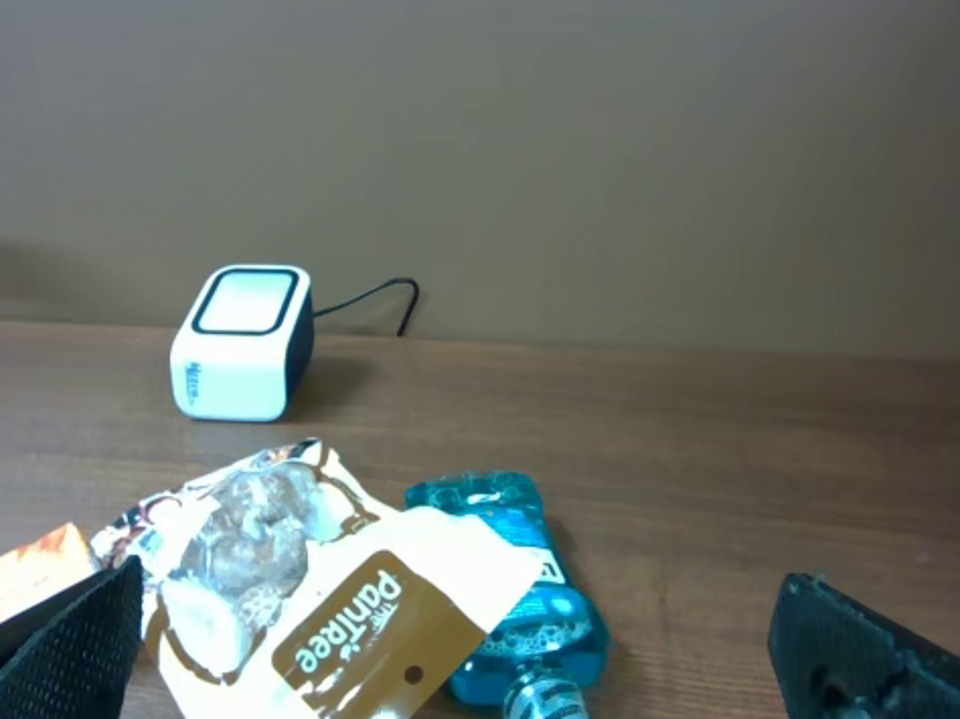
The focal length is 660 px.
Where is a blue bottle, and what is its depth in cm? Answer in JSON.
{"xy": [539, 657], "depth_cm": 27.0}
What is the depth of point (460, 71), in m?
0.530
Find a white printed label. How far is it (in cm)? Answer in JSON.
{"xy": [549, 576], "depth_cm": 30.4}
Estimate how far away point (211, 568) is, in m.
0.309
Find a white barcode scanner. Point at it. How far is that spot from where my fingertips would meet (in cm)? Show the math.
Where the fingertips would meet: at (454, 603), depth: about 9.5 cm
White barcode scanner: at (244, 343), depth: about 48.4 cm
Forward = object depth - fingertip depth = 48.4 - 9.5 = 38.9 cm
Right of the fingertips: about -15.6 cm
Down from the fingertips: about -4.9 cm
Total distance = sqrt(forward^2 + right^2 + down^2) = sqrt(38.9^2 + (-15.6)^2 + (-4.9)^2) = 42.2 cm
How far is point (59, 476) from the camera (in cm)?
43.6
